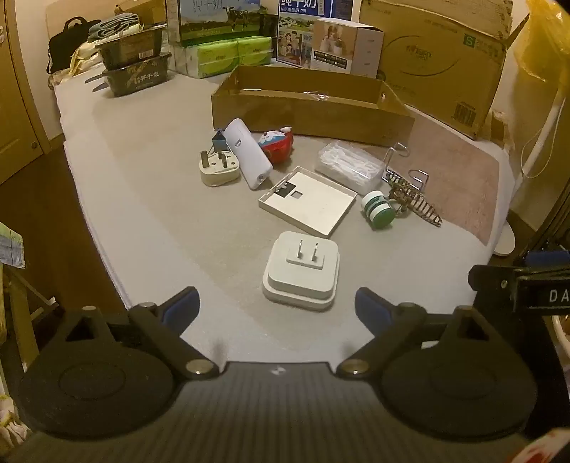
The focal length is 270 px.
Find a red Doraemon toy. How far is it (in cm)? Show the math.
Location: (276, 143)
Edges: (273, 130), (283, 162)
Apparent size = sqrt((283 - 273)^2 + (162 - 130)^2) = 34 px
Actual size ≈ 4.5 cm
Distance from the camera = focal length * actual size / apparent size = 270 * 4.5 / 34 = 35.7 cm
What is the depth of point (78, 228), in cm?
94.1
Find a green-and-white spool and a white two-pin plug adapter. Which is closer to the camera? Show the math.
Green-and-white spool: at (377, 208), depth ≈ 28.1 cm
White two-pin plug adapter: at (218, 167), depth ≈ 32.1 cm
Comparison: 28.1 < 32.1
Answer: green-and-white spool
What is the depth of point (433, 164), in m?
0.40
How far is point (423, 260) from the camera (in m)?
0.26
